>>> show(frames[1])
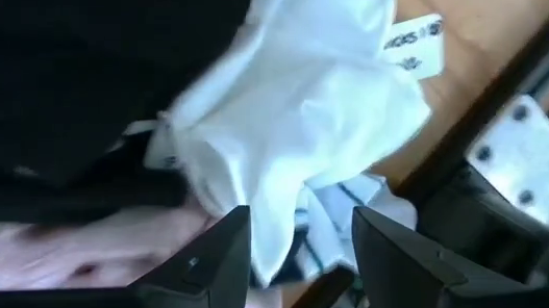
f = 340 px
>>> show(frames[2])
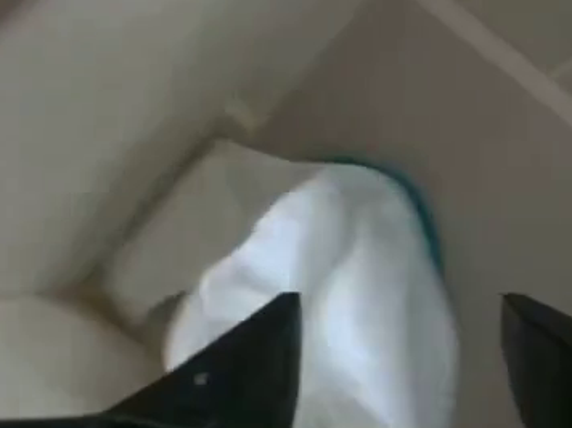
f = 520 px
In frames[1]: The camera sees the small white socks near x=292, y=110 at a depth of 150 millimeters.
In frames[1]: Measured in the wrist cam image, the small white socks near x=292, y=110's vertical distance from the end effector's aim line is 24 millimeters up.
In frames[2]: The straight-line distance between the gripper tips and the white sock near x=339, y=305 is 177 millimeters.
